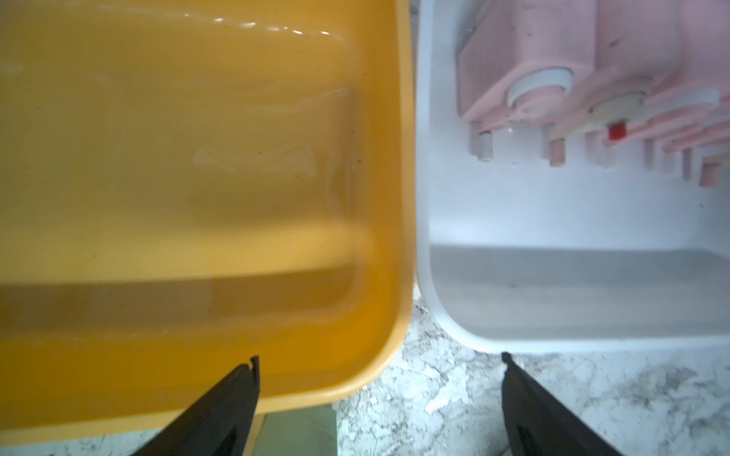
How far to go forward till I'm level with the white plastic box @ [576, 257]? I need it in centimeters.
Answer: 13.3 cm
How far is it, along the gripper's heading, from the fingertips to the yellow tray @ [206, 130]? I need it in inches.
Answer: 5.2 in
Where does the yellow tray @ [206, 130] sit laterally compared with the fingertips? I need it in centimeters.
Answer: 11.9 cm left
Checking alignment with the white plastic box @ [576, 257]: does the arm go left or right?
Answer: right
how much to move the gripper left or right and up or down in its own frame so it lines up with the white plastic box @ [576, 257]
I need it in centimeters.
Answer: 18.3 cm right, 3.5 cm down
